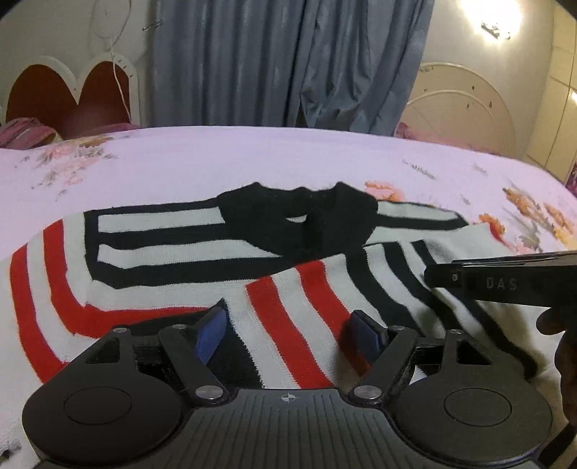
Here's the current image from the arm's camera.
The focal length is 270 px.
Can you see whether the spot at pixel (x=381, y=143) or the spot at pixel (x=329, y=278) is farther from the camera? The spot at pixel (x=381, y=143)
Say the depth of the spot at pixel (x=369, y=107). Give it in centimeters. About 126.2 cm
I'd like to know which is nearer the camera: the spot at pixel (x=369, y=25) or the spot at pixel (x=457, y=233). The spot at pixel (x=457, y=233)
From this vantage point, how far off is the spot at pixel (x=169, y=301)? Give it in centimeters. About 15.0 cm
Find the depth of the spot at pixel (x=385, y=126). Give it in centimeters. About 130.4 cm
Estimate how far the spot at pixel (x=169, y=301) lies from the spot at pixel (x=369, y=107) in the physical scene. Give it in centimeters. About 145.7 cm
